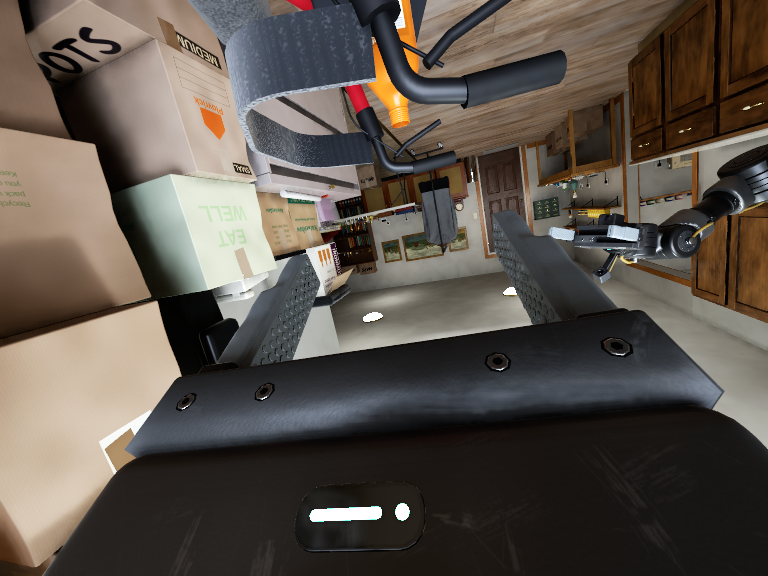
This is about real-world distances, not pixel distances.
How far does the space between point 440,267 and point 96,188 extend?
645.1cm

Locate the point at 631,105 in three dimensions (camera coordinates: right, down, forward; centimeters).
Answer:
(199.4, -147.1, 239.7)

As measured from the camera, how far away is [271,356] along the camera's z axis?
106 mm

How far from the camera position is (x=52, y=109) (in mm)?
643

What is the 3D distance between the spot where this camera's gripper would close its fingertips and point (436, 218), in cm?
453.8

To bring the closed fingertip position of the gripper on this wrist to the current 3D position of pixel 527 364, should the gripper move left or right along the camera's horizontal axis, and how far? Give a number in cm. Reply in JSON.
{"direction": "right", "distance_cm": 1.9}

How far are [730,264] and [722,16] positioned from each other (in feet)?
4.854

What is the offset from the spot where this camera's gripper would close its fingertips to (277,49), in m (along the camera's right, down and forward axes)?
(-0.135, -0.267, 0.205)

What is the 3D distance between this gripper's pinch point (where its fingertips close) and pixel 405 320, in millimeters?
4487

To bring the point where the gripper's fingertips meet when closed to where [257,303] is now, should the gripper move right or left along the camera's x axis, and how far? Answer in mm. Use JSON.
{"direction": "left", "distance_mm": 60}

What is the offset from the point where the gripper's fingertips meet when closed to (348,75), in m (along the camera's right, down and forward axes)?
(-0.050, -0.238, 0.207)

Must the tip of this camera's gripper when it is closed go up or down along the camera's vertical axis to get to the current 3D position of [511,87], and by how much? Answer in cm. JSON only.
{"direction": "up", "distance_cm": 22.3}

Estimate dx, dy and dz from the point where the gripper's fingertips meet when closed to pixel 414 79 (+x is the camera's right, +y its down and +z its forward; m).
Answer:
(0.029, -0.228, 0.201)

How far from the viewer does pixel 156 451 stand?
0.063 metres

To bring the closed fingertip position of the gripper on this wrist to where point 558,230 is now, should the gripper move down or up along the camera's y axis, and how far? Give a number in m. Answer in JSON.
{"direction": "up", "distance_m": 0.102}

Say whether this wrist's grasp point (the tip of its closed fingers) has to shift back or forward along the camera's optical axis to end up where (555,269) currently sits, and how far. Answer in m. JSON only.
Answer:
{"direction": "back", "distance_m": 0.058}

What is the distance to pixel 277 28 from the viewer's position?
35.1 cm

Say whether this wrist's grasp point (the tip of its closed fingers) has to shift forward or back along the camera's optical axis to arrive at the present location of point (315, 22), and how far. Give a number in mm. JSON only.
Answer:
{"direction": "forward", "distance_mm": 197}

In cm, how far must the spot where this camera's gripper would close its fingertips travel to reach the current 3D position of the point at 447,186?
470.1

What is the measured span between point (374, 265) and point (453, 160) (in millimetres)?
6208
